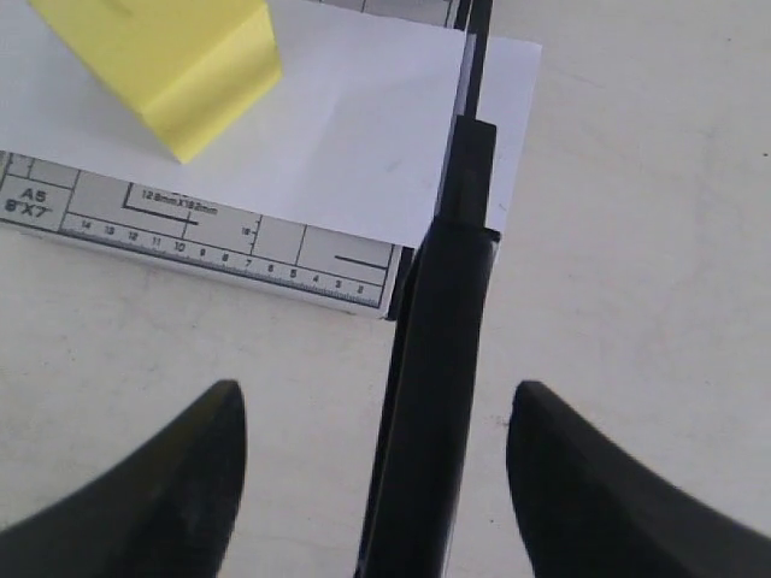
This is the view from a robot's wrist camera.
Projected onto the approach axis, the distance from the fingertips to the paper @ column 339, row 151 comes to 167 mm.
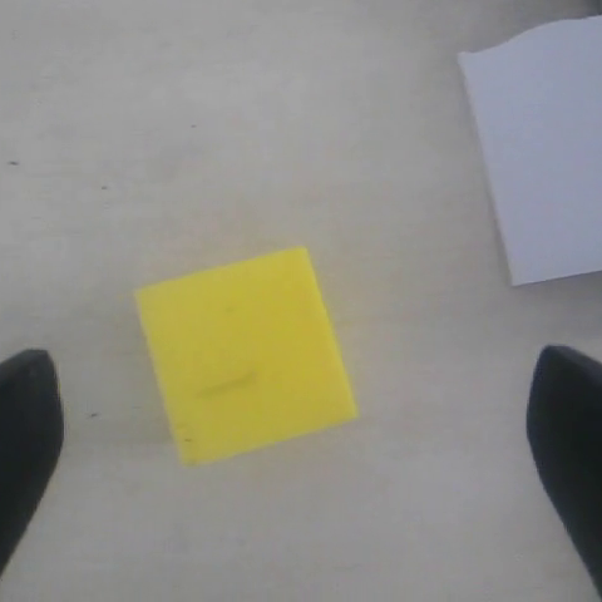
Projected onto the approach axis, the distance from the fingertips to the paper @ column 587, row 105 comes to 154 mm.
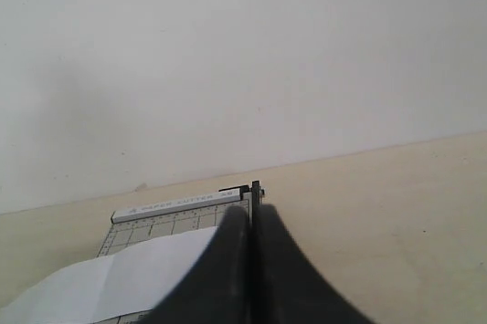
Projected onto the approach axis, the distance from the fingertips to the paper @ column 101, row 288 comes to 264 mm.
